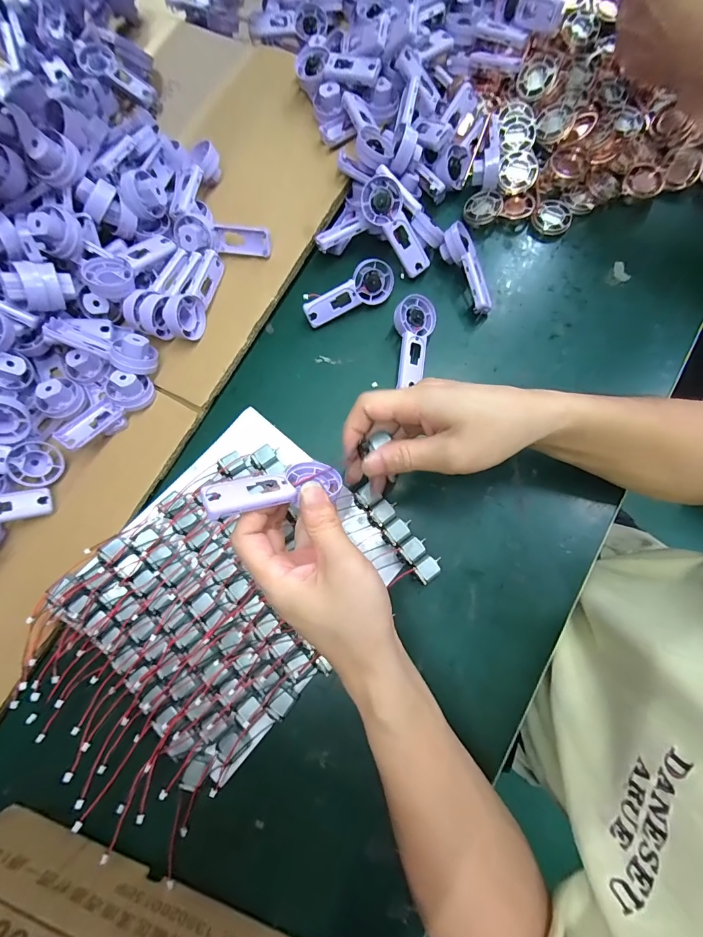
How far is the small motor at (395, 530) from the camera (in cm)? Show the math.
Edge pixels: (387, 539), (407, 523)
Real size ≈ 2.3 cm
Size in the image = √((407 − 387)² + (539 − 523)²) = 26 px
Focal length ≈ 380 px
Distance = focal length × real size ÷ size in the image = 380 × 2.3 ÷ 26 = 33.6 cm
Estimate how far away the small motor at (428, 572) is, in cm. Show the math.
Edge pixels: (417, 577), (437, 562)
Real size ≈ 2.2 cm
Size in the image = √((437 − 417)² + (577 − 562)²) = 25 px
Distance = focal length × real size ÷ size in the image = 380 × 2.2 ÷ 25 = 33.4 cm
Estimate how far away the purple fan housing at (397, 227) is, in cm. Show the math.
Edge pixels: (371, 177), (414, 278)
Real size ≈ 10.9 cm
Size in the image = √((414 − 371)² + (278 − 177)²) = 110 px
Distance = focal length × real size ÷ size in the image = 380 × 10.9 ÷ 110 = 37.7 cm
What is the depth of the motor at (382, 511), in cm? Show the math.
Edge pixels: (373, 523), (391, 505)
Real size ≈ 2.2 cm
Size in the image = √((391 − 373)² + (523 − 505)²) = 25 px
Distance = focal length × real size ÷ size in the image = 380 × 2.2 ÷ 25 = 33.4 cm
